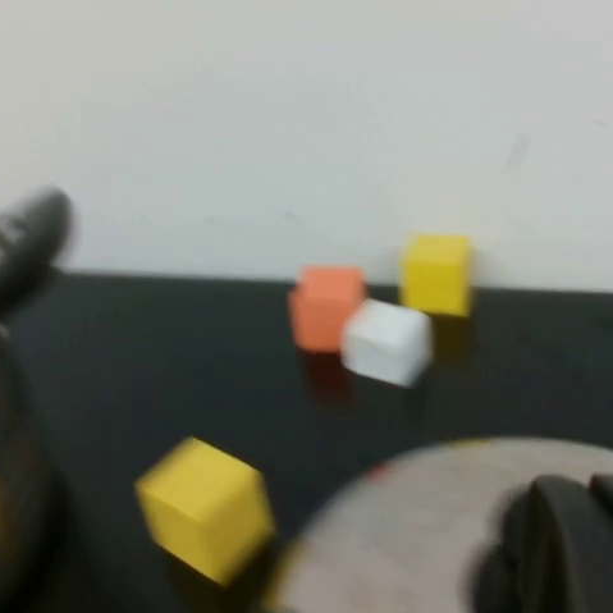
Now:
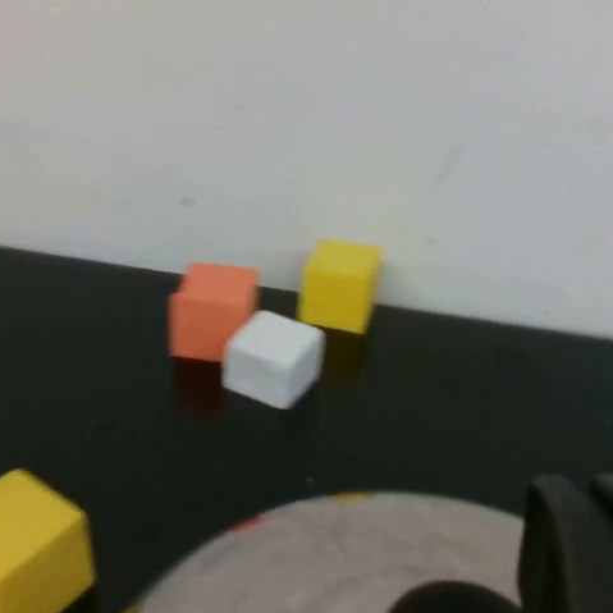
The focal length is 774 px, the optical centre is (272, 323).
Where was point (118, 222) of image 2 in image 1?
[237, 241]
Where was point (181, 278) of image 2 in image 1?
[297, 281]
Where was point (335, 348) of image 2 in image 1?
[442, 329]
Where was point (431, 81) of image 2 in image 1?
[500, 87]
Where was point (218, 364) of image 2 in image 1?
[338, 350]
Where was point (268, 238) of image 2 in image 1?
[368, 240]
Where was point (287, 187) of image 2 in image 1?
[381, 194]
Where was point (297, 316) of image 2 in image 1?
[401, 304]
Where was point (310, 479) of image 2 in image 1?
[429, 437]
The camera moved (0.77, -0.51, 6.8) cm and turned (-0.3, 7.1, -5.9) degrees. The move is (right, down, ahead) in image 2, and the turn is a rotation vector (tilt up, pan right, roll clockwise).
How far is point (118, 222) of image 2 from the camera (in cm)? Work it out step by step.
In image 1: (237, 241)
Lens distortion: small
Without the rotation = (237, 241) rotated by (0.3, -7.1, 5.9) degrees = (149, 228)
Shift in x = 149 - 118 = 31 px
Pixels from centre = 149 - 272 = -123 px
Depth = (focal length * move right - pixels from centre * move ahead) / shift = (774 * 0.77 - (-123) * 6.8) / 31 = (595.98 - (-836.4)) / 31 = 1432.38 / 31 = 46.2 cm
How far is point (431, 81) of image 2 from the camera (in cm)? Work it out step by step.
In image 1: (500, 87)
Lens distortion: small
Without the rotation = (500, 87) rotated by (0.3, -7.1, 5.9) degrees = (422, 109)
Shift in y = 109 - 81 = 28 px
Pixels from centre = 109 - 323 = -214 px
Depth = (focal length * move down - pixels from centre * move ahead) / shift = (774 * (-0.51) - (-214) * 6.8) / 28 = (-394.74 - (-1455.2)) / 28 = 1060.46 / 28 = 37.9 cm
